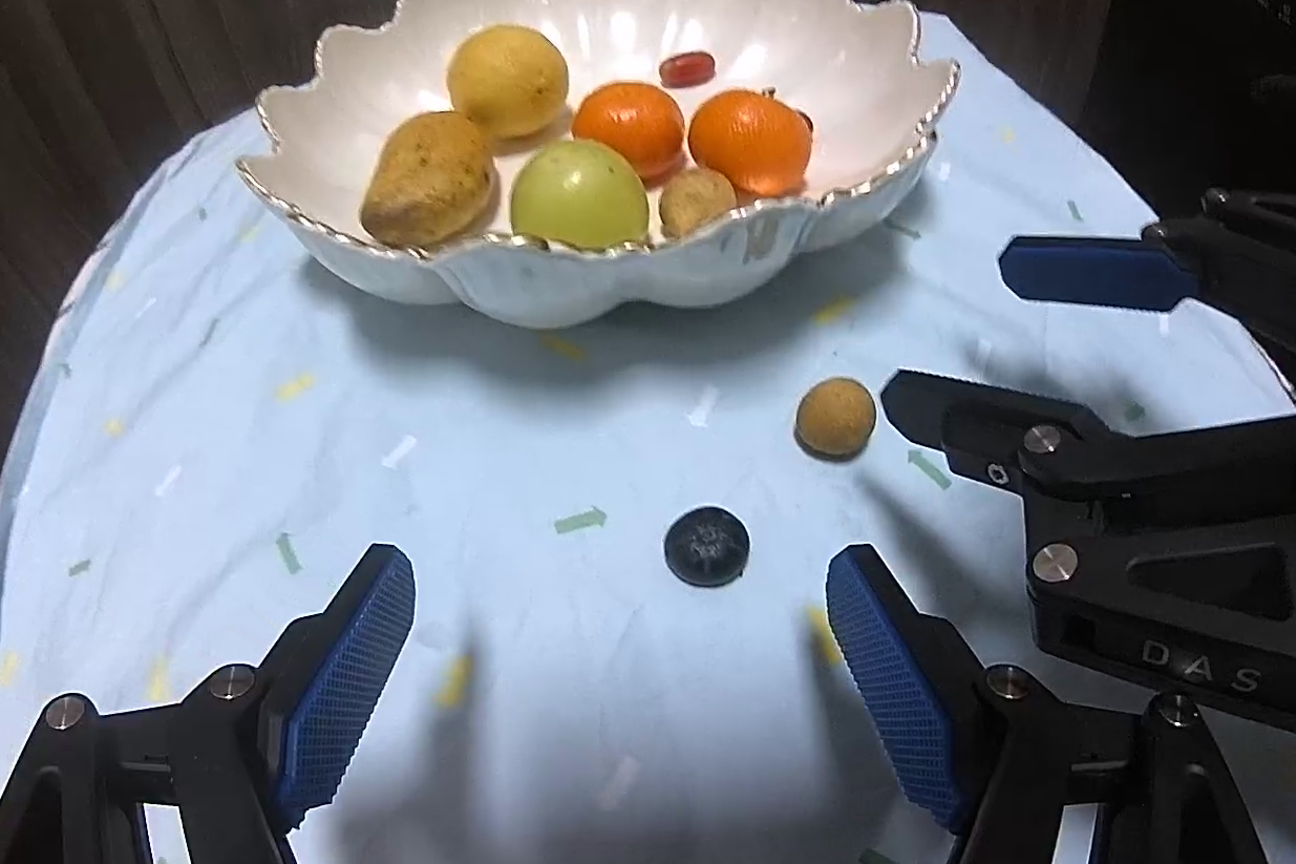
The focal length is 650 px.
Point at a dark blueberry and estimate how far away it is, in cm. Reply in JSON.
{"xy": [708, 546], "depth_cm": 15.6}
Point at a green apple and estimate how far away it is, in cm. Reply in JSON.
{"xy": [579, 194], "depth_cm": 19.7}
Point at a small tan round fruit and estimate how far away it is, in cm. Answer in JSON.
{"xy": [834, 417], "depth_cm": 16.9}
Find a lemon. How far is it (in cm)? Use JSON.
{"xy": [509, 81], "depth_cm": 24.9}
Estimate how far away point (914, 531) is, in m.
0.160
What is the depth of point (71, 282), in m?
0.586
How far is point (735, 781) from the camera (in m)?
0.126
